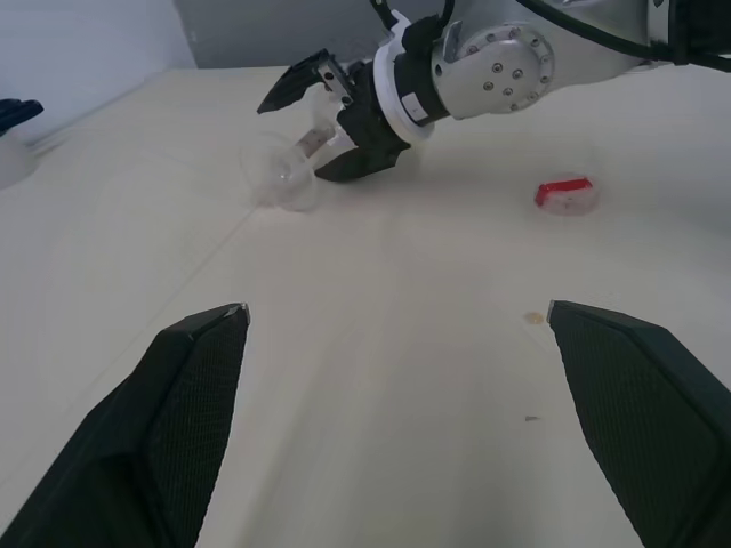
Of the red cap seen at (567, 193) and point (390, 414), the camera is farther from the red cap seen at (567, 193).
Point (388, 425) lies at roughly 0.200 m from the camera.
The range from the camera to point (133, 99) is 0.655 m.
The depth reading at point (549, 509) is 0.162 m.
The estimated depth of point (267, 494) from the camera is 0.185 m.
